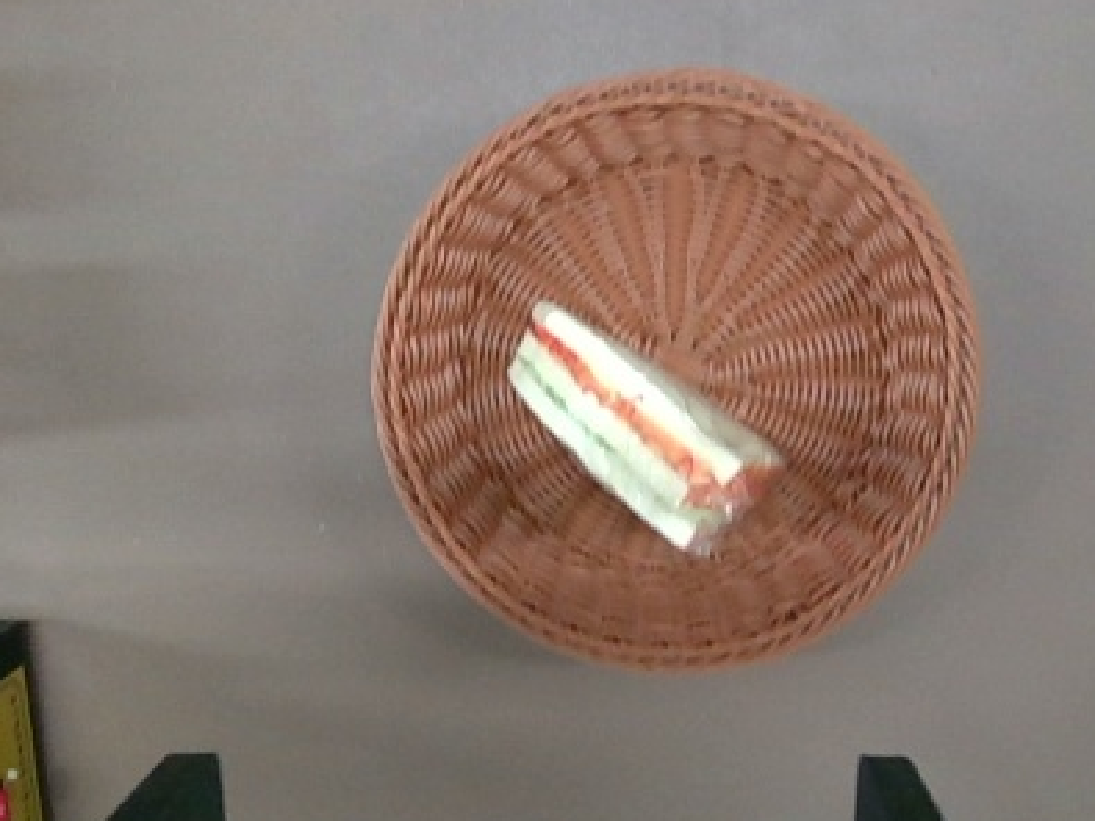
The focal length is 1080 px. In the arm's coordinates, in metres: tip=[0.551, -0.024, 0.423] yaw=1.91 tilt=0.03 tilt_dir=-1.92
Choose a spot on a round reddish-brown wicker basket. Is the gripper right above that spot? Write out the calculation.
Round reddish-brown wicker basket: pixel (846, 217)
Going straight down, the gripper lands at: (612, 438)
Offset right in the image: about 0.115 m
Offset up in the image: about 0.098 m
Image right, in the arm's axes = (cos(yaw), sin(yaw)) = (cos(1.91), sin(1.91)) = (-0.333, 0.943)
Image up, in the arm's axes = (-sin(yaw), cos(yaw)) = (-0.943, -0.333)
Move = offset right * image right + offset up * image up = 0.115 * (-0.333, 0.943) + 0.098 * (-0.943, -0.333) = (-0.131, 0.076) m
Goal = tip + move = (0.551, -0.024) + (-0.131, 0.076) = (0.420, 0.052) m
Distance to move = sqrt((-0.131)^2 + 0.076^2) = 0.151 m
Lined up (within 0.02 m)? 0.151 >= 0.02, so no
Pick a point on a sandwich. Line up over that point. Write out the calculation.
Sandwich: pixel (641, 428)
Going straight down, the gripper lands at: (612, 438)
Offset right in the image: about 0.013 m
Offset up in the image: about 0.005 m
Image right, in the arm's axes = (cos(yaw), sin(yaw)) = (cos(1.91), sin(1.91)) = (-0.333, 0.943)
Image up, in the arm's axes = (-sin(yaw), cos(yaw)) = (-0.943, -0.333)
Move = offset right * image right + offset up * image up = 0.013 * (-0.333, 0.943) + 0.005 * (-0.943, -0.333) = (-0.009, 0.011) m
Goal = tip + move = (0.551, -0.024) + (-0.009, 0.011) = (0.542, -0.013) m
Distance to move = sqrt((-0.009)^2 + 0.011^2) = 0.014 m
Already lined up (within 0.02 m)? 0.014 < 0.02, so yes
